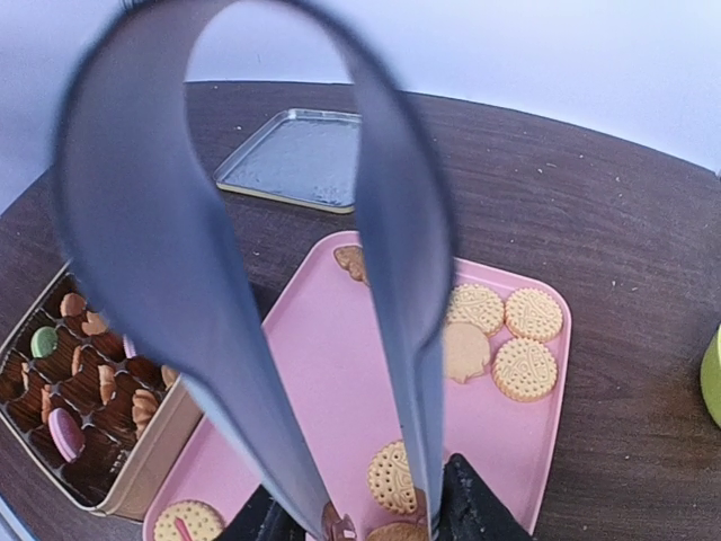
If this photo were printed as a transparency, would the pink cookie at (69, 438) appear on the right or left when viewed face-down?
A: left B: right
B
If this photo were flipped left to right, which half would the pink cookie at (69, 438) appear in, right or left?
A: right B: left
A
